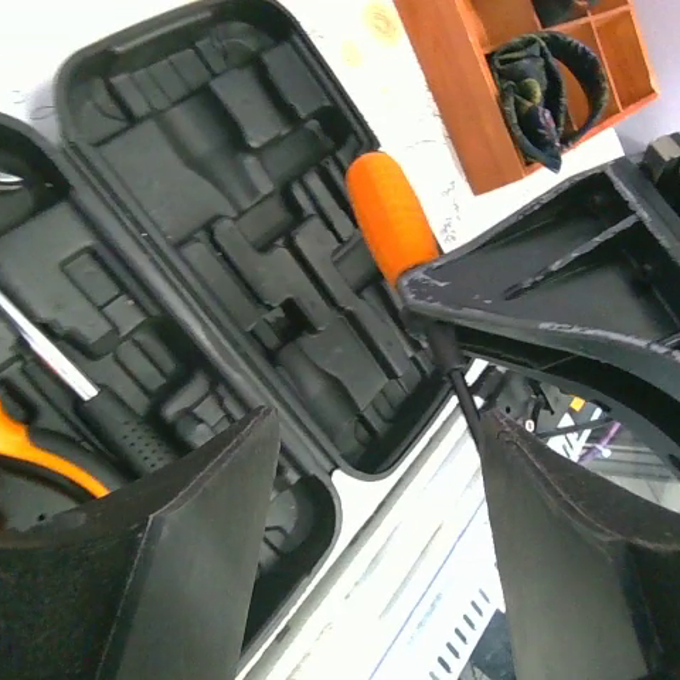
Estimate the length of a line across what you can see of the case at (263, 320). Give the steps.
Physical size ≈ 24.8 cm
Opposite edges: (74, 54), (374, 477)
Apparent size = √((374 - 74)² + (477 - 54)²) = 519 px
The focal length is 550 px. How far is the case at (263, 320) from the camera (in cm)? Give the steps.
Depth = focal length · physical size / apparent size = 550 · 24.8 / 519 = 26.3 cm
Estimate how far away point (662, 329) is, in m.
0.171
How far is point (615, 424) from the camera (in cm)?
52.0
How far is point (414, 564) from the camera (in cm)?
36.4
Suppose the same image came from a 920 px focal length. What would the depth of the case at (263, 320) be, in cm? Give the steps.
Depth = focal length · physical size / apparent size = 920 · 24.8 / 519 = 44.0 cm
